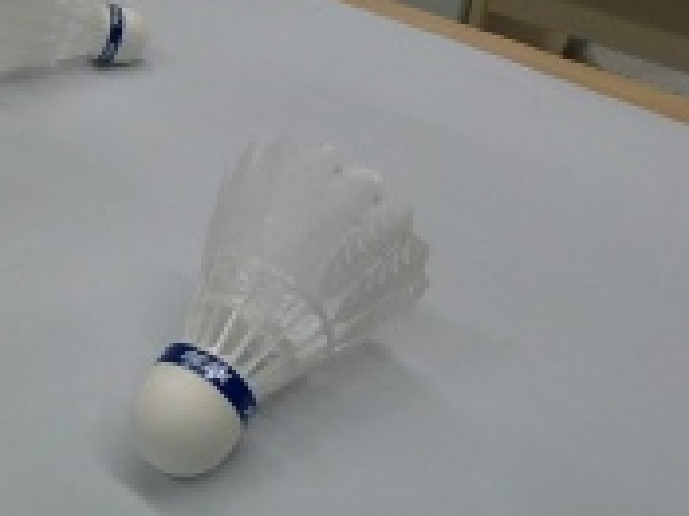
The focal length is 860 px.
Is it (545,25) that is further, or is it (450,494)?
(545,25)

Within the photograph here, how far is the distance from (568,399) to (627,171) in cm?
15.9

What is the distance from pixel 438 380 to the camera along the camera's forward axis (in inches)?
9.44

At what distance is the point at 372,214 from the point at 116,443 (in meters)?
0.081

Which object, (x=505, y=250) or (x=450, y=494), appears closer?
(x=450, y=494)

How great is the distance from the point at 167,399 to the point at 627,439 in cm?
12.2

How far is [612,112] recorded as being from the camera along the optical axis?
425 mm

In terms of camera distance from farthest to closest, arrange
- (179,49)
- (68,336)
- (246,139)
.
(179,49) → (246,139) → (68,336)

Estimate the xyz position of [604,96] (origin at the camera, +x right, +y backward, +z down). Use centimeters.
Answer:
(13.0, -44.1, -8.2)

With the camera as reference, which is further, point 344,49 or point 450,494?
point 344,49

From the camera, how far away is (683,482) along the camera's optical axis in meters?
0.224

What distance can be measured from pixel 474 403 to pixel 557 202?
0.126 m

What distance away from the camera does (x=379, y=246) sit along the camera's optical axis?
0.209 metres

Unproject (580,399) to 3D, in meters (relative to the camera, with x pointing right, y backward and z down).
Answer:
(0.063, -0.243, 0.038)

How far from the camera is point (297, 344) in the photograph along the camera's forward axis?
0.205 metres

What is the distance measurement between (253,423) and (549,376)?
86 millimetres

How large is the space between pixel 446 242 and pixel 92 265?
120 millimetres

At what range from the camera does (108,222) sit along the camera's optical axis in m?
0.276

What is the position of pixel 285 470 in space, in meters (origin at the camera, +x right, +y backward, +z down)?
(-0.014, -0.204, 0.049)

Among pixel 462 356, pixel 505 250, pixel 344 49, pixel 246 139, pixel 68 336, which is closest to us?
pixel 68 336

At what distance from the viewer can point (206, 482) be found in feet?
0.647

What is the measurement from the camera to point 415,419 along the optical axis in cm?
22.6

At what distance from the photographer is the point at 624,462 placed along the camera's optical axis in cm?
22.6
